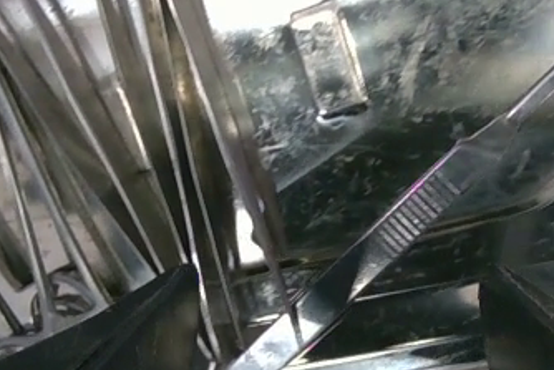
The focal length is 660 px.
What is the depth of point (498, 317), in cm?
13.2
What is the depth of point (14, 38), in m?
0.170
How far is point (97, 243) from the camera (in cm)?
18.0
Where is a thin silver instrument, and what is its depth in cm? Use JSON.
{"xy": [473, 158], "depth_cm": 15.0}
